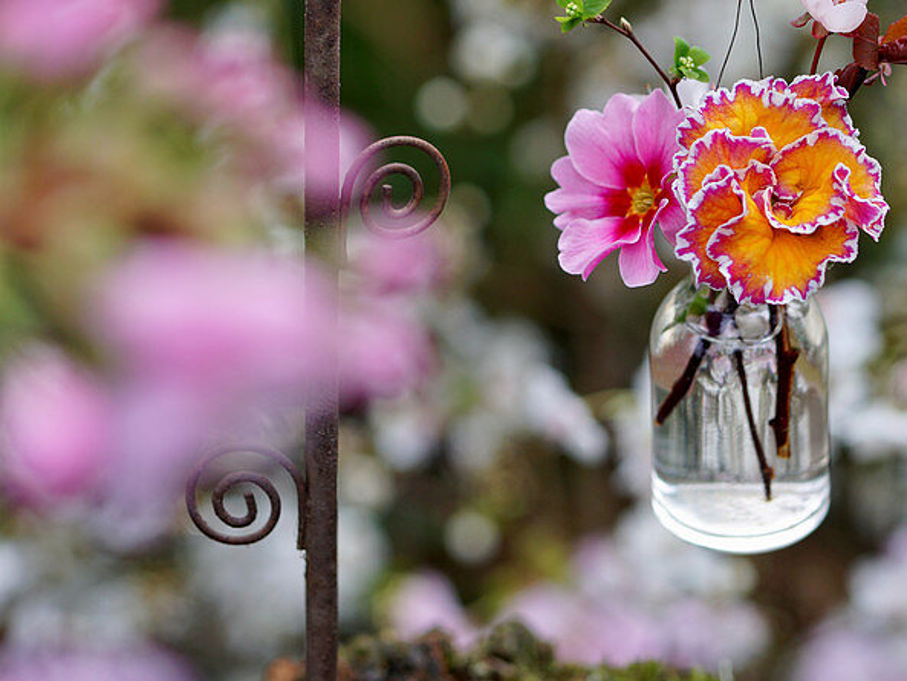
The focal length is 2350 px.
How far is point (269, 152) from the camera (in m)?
0.773
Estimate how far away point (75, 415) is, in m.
0.682
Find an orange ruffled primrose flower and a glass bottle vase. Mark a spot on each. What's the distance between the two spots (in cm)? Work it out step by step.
Orange ruffled primrose flower: at (773, 187), depth ≈ 50.9 cm
Glass bottle vase: at (737, 421), depth ≈ 55.1 cm
Offset across the image ≈ 5.4 cm
Depth offset = 55.1 − 50.9 = 4.2 cm
Distance = √(offset across the image² + depth offset²) = √(5.4² + 4.2²) = 6.8 cm
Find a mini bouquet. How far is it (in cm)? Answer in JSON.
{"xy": [737, 248], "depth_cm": 50.5}
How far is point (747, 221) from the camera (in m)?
0.504
